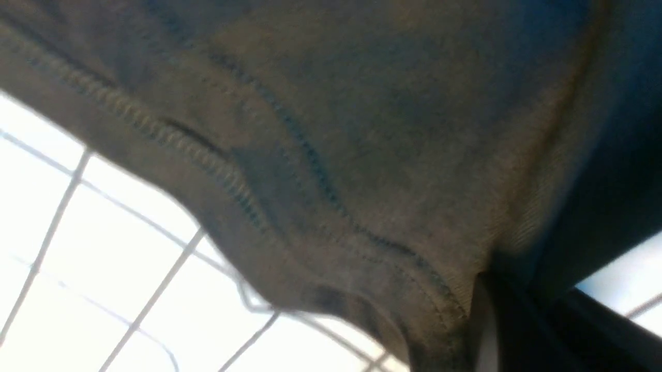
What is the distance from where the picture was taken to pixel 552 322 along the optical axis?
0.094 metres

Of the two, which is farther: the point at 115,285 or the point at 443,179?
the point at 115,285

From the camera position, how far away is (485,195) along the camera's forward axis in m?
0.120

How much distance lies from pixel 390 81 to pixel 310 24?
0.023 meters

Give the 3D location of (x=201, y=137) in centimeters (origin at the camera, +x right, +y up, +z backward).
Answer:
(-3.5, 1.5, -12.7)

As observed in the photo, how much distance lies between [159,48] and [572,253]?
0.383 feet

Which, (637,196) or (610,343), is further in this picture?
(637,196)

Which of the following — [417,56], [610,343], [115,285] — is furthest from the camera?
[115,285]

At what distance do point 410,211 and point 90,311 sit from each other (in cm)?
12.1

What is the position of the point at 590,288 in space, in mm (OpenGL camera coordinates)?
(73, -27, -132)

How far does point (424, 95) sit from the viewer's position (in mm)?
114

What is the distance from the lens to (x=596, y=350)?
3.34 inches

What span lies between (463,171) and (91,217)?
113 millimetres

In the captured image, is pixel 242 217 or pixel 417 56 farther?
pixel 242 217

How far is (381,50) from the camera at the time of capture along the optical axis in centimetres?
11.1

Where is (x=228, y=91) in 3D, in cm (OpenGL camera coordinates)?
(-2.7, 2.6, -12.2)

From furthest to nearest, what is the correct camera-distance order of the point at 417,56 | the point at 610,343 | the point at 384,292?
the point at 384,292 → the point at 417,56 → the point at 610,343

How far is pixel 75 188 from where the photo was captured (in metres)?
0.142

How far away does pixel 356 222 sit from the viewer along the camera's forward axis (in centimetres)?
13.0

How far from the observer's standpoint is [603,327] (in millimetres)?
92

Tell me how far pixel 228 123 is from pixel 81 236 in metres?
0.067

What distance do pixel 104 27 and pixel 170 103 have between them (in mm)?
24

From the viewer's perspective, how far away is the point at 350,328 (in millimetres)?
153
